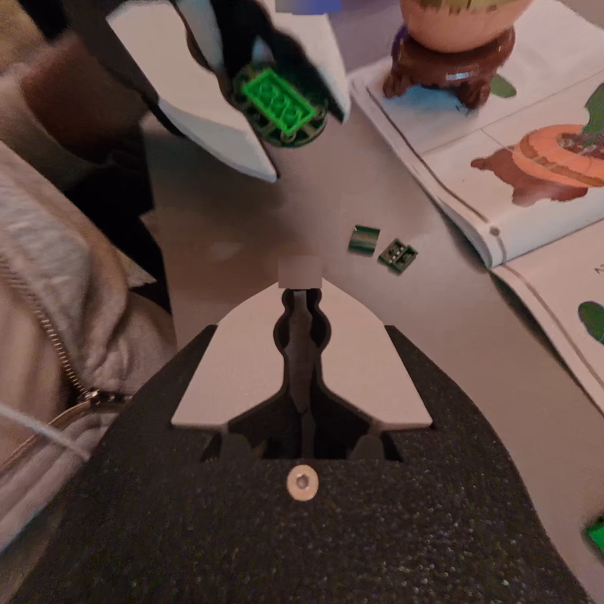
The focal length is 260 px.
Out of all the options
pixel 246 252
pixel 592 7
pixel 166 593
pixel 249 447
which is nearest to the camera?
pixel 166 593

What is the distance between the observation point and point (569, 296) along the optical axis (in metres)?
0.132

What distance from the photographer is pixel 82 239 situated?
165mm

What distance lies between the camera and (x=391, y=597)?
1.46 inches

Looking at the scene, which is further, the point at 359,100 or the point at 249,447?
the point at 359,100

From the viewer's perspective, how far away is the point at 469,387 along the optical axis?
128 millimetres

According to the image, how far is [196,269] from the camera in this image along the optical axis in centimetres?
17.9

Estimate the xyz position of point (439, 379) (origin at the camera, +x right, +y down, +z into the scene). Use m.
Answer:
(0.039, 0.022, 0.074)

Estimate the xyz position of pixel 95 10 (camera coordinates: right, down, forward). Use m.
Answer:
(-0.088, -0.124, 0.112)

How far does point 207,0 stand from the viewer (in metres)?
0.127

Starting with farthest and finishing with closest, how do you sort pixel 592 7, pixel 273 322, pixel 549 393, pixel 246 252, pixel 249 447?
pixel 592 7
pixel 246 252
pixel 549 393
pixel 273 322
pixel 249 447

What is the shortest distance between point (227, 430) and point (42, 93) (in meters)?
0.285

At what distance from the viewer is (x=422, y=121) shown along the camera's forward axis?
189 millimetres

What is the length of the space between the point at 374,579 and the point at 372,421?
1.12 inches

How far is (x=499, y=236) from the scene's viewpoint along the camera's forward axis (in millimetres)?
141

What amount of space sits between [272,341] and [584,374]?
148 millimetres

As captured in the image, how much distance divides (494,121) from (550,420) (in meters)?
0.189

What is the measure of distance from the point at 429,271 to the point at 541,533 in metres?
0.125

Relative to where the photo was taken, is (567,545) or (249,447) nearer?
(249,447)

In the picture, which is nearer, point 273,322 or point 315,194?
point 273,322

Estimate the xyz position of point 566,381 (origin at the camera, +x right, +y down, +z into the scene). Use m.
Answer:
(0.125, 0.037, 0.122)

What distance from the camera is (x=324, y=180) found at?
18.7 centimetres

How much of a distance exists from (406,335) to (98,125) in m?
0.286
